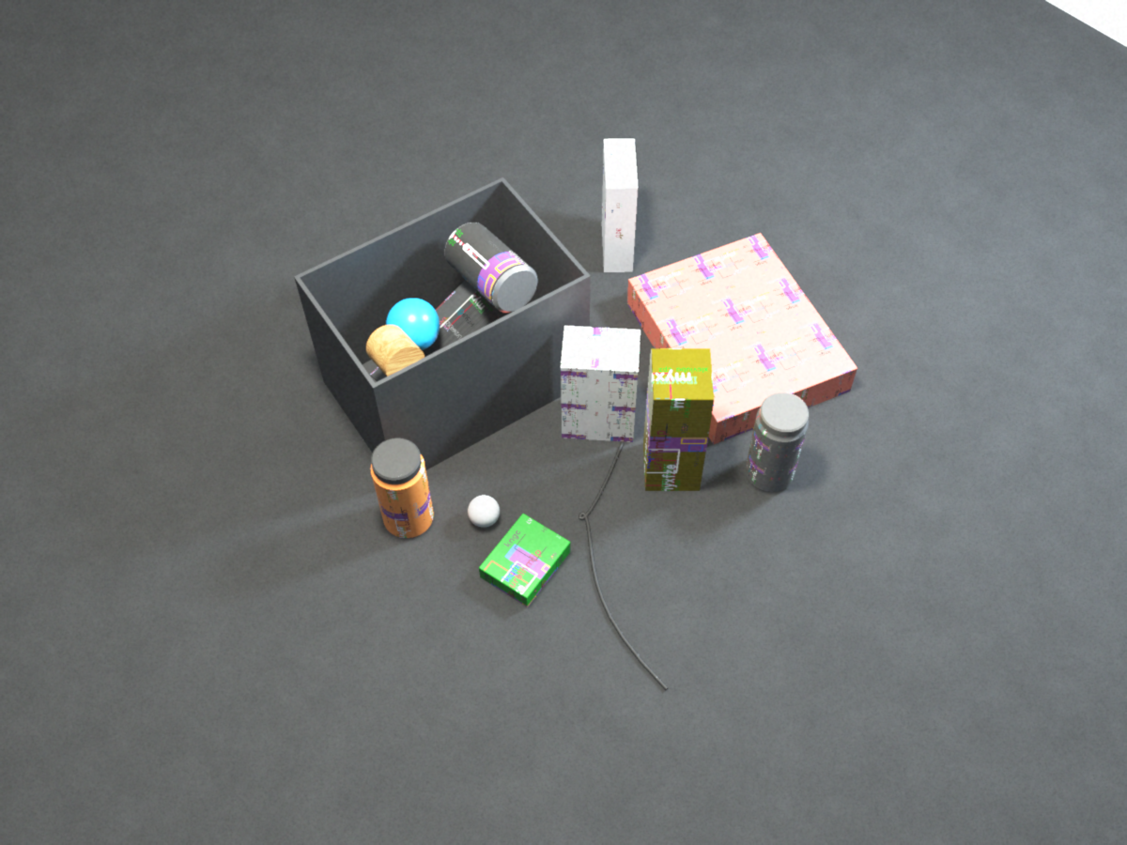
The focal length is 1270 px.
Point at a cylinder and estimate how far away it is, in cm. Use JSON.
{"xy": [392, 349], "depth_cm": 150.0}
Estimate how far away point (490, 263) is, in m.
1.55
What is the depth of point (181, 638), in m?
1.51
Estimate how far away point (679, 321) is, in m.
1.71
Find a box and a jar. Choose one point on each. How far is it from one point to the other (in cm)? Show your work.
Box: at (599, 383), depth ≈ 155.9 cm
Jar: at (402, 487), depth ≈ 148.3 cm
Offset across the image ≈ 26.4 cm
Depth offset = 155.9 - 148.3 = 7.6 cm
Total distance = sqrt(offset across the image^2 + depth offset^2) = sqrt(26.4^2 + 7.6^2) = 27.5 cm
